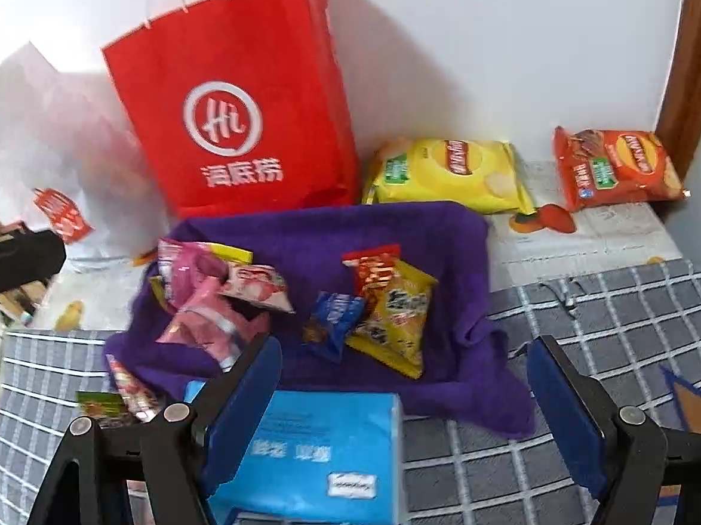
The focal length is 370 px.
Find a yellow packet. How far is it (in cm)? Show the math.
Position in the image: (474, 175)
Endpoints: (372, 173), (518, 178)
Apparent size = sqrt((518 - 372)^2 + (178 - 173)^2) = 146 px
Real size ≈ 16.8 cm
Distance from the camera = focal length * real size / apparent size = 370 * 16.8 / 146 = 42.6 cm
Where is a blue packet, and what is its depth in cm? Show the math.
Position in the image: (335, 315)
Endpoints: (317, 355), (345, 294)
Apparent size = sqrt((345 - 317)^2 + (355 - 294)^2) = 67 px
Real size ≈ 5.7 cm
Distance from the camera = focal length * real size / apparent size = 370 * 5.7 / 67 = 31.5 cm
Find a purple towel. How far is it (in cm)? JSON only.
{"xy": [468, 382], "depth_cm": 23.9}
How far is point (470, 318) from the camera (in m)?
0.276
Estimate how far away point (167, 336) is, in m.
0.247
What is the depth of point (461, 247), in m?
0.345
